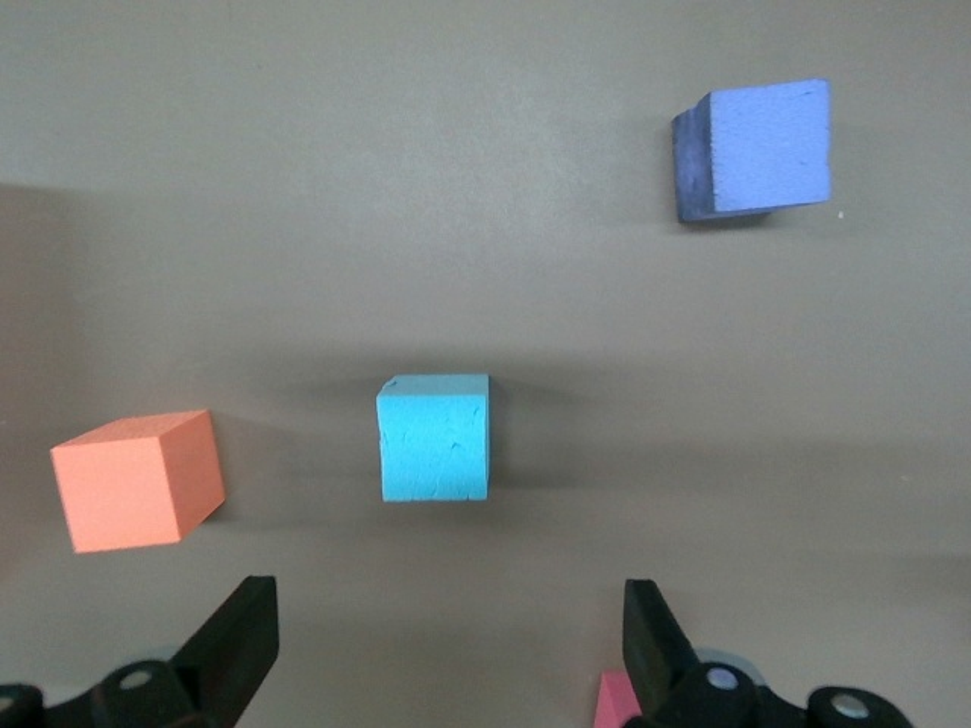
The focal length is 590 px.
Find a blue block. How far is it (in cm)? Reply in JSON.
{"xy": [753, 144], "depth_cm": 29.2}
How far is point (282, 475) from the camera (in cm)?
38.3
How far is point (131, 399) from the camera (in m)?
0.373
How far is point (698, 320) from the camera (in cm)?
36.5
